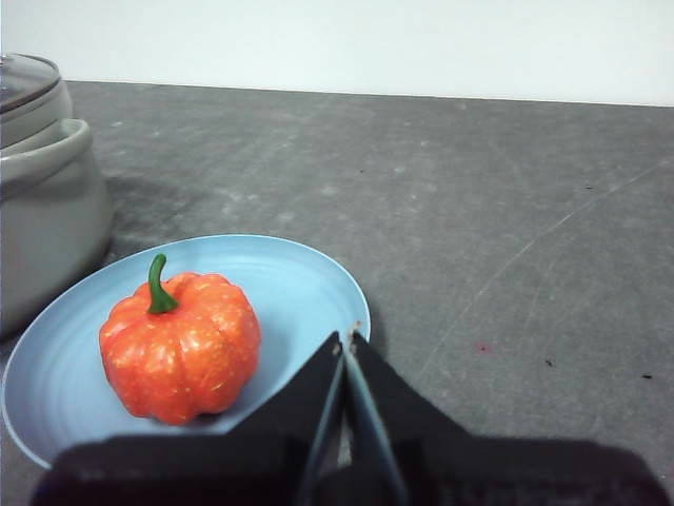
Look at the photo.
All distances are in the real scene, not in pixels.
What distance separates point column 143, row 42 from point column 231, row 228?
55.6 centimetres
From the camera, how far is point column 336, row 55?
73.5 centimetres
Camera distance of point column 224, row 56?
78.0 centimetres
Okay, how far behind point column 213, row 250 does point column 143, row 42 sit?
44.3 centimetres
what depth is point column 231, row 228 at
42.0 centimetres
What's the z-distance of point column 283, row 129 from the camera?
62.4 centimetres
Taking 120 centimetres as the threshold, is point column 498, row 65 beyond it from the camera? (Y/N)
N
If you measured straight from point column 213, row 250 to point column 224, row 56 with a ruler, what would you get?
53.8 centimetres
